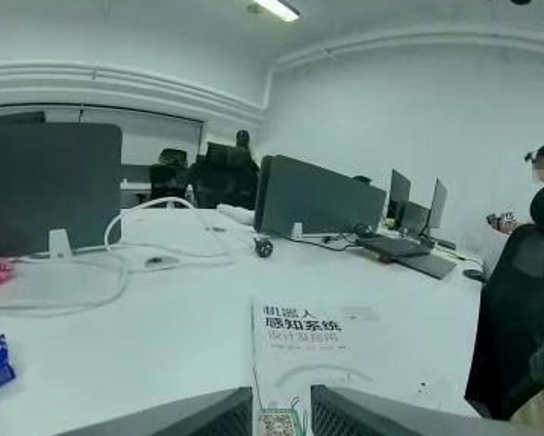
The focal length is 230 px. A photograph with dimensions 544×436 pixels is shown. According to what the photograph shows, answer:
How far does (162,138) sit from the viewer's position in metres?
3.414

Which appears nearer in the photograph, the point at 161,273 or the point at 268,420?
the point at 268,420

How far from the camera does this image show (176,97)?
118.51 inches

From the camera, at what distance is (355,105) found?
110.41 inches

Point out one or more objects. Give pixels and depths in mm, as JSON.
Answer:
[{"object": "book", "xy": [300, 333], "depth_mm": 230}]

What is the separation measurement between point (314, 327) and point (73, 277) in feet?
1.245

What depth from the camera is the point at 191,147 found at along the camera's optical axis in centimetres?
373.8

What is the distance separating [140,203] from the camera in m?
2.781

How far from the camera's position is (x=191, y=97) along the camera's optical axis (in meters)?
3.015

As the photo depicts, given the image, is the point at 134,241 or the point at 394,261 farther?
the point at 394,261

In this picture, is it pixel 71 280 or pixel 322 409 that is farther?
pixel 71 280

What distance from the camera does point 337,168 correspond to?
2.957 m

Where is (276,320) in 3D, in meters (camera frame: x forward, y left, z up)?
(0.252, -0.005, -0.121)

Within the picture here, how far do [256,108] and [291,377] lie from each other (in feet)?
12.746

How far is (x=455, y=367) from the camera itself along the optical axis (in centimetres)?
19.5

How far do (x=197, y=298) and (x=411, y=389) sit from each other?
28.3 cm

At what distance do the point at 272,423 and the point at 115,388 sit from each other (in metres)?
0.130

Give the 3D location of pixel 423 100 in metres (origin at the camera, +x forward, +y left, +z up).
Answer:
(2.201, -1.599, 1.369)
